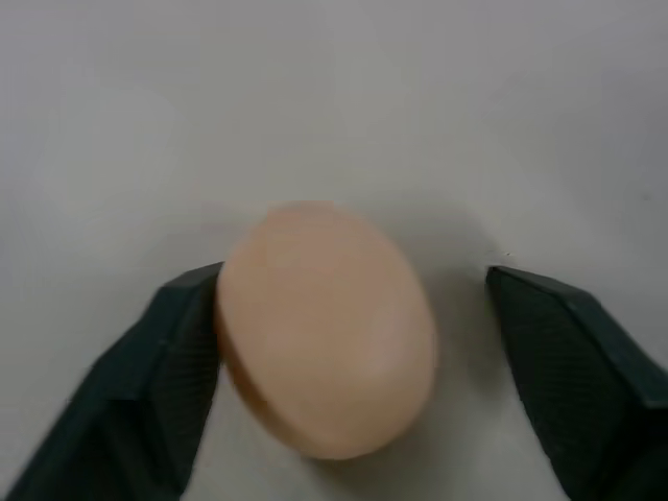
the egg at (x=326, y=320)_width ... 4.1 centimetres
